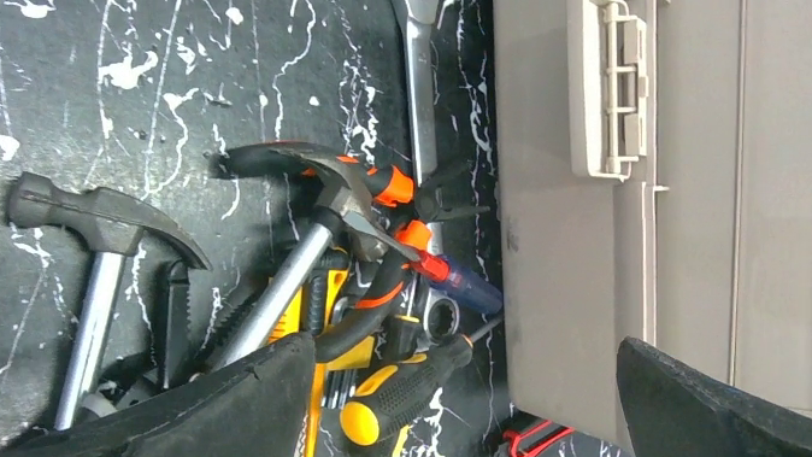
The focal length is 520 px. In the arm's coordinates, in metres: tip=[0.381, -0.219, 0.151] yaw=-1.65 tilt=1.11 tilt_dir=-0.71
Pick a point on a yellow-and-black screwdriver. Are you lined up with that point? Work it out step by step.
Yellow-and-black screwdriver: at (389, 400)
Spot straight below the gripper: (270, 315)
Offset right in the picture ≈ 0.045 m
Offset up in the picture ≈ -0.042 m
Picture right, in the arm's axes = (cos(yaw), sin(yaw)) = (cos(-1.65), sin(-1.65)) = (-0.079, -0.997)
Picture up, in the arm's axes = (-sin(yaw), cos(yaw)) = (0.997, -0.079)
Move = offset right · picture right + offset up · picture up = 0.045 · (-0.079, -0.997) + (-0.042) · (0.997, -0.079) = (-0.045, -0.042) m
Goal = tip + move = (0.381, -0.219) + (-0.045, -0.042) = (0.336, -0.261) m
Distance to move = √((-0.045)² + (-0.042)²) = 0.062 m
Lined up (within 0.02 m)? 0.062 ≥ 0.02, so no
